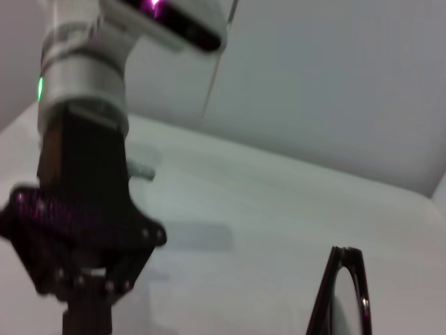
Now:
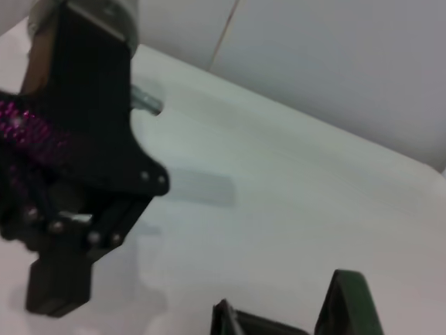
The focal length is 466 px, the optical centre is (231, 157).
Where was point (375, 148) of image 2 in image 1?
[363, 182]
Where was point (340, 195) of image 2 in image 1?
[332, 228]
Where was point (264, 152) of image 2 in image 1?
[258, 198]
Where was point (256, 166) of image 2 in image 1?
[251, 211]
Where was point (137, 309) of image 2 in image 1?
out of view
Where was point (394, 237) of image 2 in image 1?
[387, 261]
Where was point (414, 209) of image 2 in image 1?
[405, 234]
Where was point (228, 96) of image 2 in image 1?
[220, 151]
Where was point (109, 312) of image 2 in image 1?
out of view
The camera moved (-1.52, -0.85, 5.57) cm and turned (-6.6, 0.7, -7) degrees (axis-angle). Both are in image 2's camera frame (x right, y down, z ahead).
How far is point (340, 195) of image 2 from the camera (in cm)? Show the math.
Match in image 1: (332, 228)
Lens distortion: small
Without the rotation = (332, 228) rotated by (6.6, -0.7, 7) degrees = (319, 185)
Parallax in x = 319 − 340 = -21 px
Pixels from centre = 319 − 231 = 88 px
Depth = (focal length × move right − pixels from centre × move ahead) ÷ parallax = (466 × (-1.52) − 88 × 5.57) ÷ (-21) = (-708.32 − 490.16) ÷ (-21) = -1198.48 ÷ (-21) = 57.1 cm
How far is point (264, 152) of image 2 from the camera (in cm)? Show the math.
Match in image 1: (258, 198)
Lens distortion: small
Without the rotation = (258, 198) rotated by (6.6, -0.7, 7) degrees = (250, 147)
Parallax in x = 250 − 264 = -14 px
Pixels from centre = 250 − 231 = 19 px
Depth = (focal length × move right − pixels from centre × move ahead) ÷ parallax = (466 × (-1.52) − 19 × 5.57) ÷ (-14) = (-708.32 − 105.83) ÷ (-14) = -814.15 ÷ (-14) = 58.2 cm
